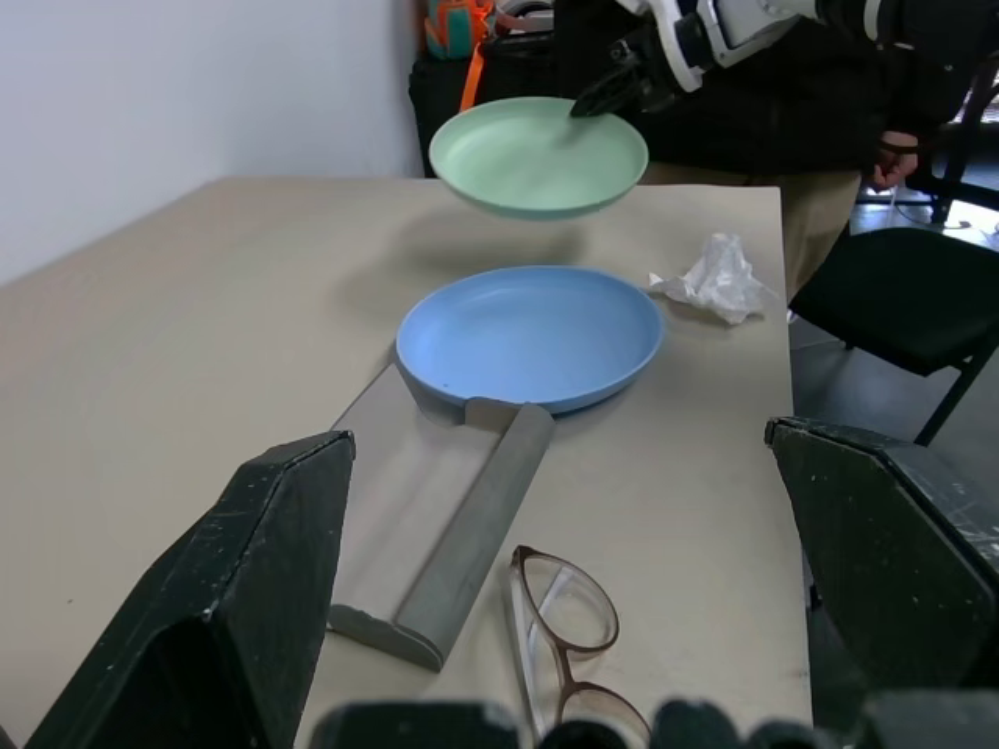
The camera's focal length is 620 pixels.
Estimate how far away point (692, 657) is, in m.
0.250
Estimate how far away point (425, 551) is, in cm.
28.6
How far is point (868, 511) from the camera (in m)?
0.076
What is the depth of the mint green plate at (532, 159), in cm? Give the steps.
True size ≈ 18.2 cm
Endpoints: (431, 159), (647, 159)
Apparent size = 647 − 431 = 216 px
Distance from the camera = focal length × true size / apparent size = 620 × 18.2 / 216 = 52.2 cm
